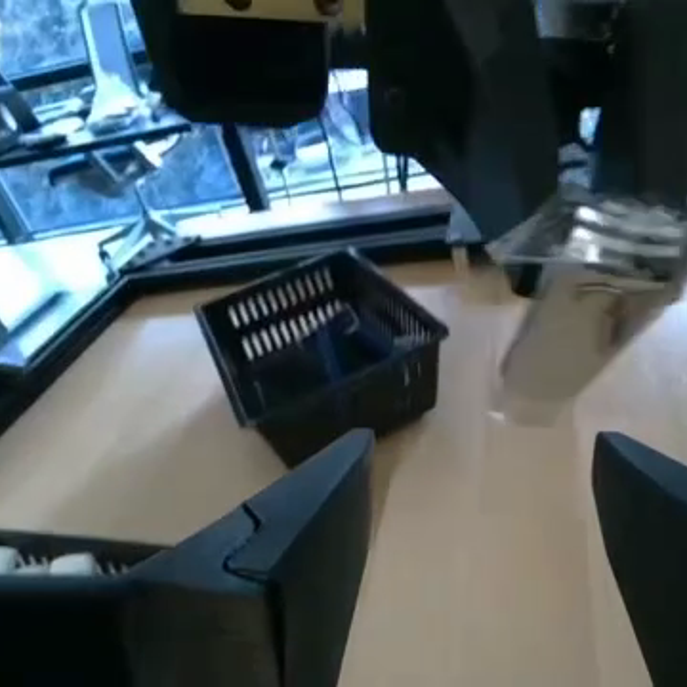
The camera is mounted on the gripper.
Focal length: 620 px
From the fingertips, how far forward (along the gripper axis) is the black basket at (325, 340)? Approximately 10.7 inches
Should the hand be moved left or right to match up with the black basket at (325, 340)? Left
